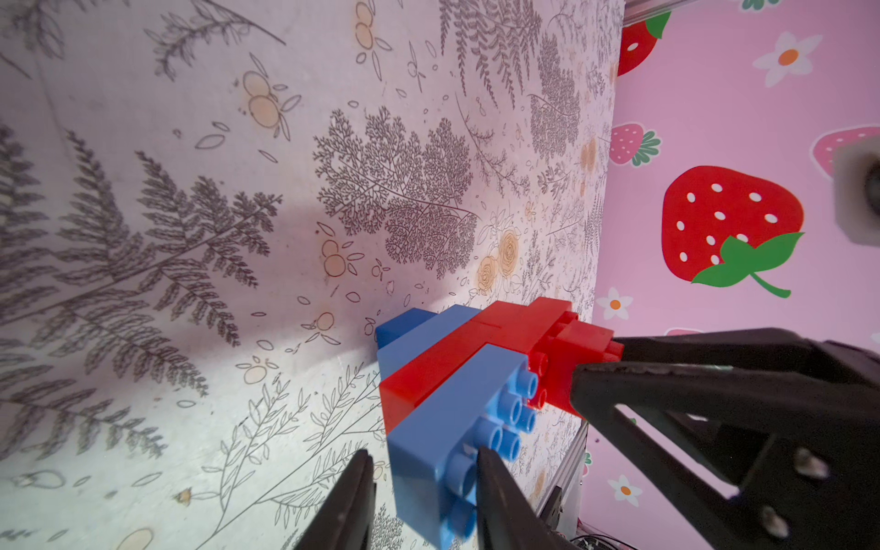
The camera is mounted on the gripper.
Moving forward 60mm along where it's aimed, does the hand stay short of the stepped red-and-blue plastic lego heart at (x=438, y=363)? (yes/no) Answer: No.
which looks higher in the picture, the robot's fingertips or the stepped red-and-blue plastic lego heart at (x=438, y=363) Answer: The stepped red-and-blue plastic lego heart at (x=438, y=363).
